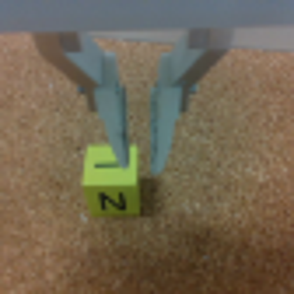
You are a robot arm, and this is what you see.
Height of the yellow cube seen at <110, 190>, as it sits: 3.9cm
